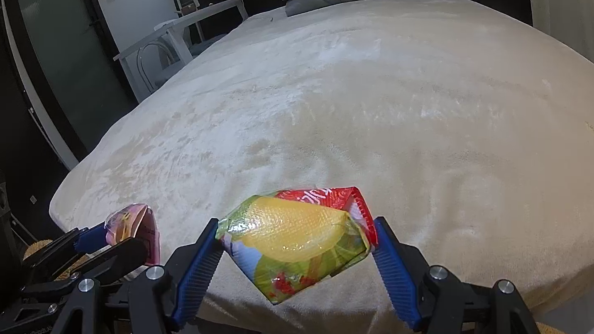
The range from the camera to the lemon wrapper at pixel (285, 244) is 10 cm.
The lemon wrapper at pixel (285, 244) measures 5 cm across.
